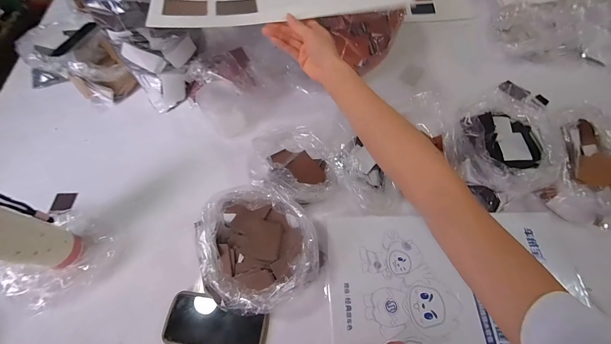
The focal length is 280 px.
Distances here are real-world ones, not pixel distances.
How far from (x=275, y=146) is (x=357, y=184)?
7.73 inches

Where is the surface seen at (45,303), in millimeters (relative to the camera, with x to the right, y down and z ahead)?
(-455, 229, 495)

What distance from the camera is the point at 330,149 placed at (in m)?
0.565

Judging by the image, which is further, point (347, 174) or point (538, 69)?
point (538, 69)

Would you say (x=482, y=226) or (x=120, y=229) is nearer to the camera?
(x=482, y=226)

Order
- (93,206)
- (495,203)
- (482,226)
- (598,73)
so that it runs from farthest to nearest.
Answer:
(598,73), (93,206), (495,203), (482,226)

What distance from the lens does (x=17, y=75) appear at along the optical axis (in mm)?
764

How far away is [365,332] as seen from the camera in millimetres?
442

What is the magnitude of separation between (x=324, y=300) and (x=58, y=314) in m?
0.476

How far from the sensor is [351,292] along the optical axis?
0.468m

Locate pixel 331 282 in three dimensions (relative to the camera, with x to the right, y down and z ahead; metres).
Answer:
(0.044, 0.188, 0.483)

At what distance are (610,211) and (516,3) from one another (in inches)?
23.01

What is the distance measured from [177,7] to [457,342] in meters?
0.693

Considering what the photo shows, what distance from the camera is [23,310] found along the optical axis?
50.2 centimetres

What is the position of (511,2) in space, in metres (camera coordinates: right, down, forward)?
(0.560, -0.460, 0.768)

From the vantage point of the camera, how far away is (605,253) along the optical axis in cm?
52.4

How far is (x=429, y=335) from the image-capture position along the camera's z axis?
1.438ft

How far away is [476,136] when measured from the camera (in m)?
0.528

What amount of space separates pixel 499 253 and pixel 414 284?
232 millimetres

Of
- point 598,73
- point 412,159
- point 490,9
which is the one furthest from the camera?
point 490,9

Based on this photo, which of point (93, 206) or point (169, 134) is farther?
point (169, 134)

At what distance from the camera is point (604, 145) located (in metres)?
0.550

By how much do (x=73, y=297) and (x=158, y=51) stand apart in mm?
514
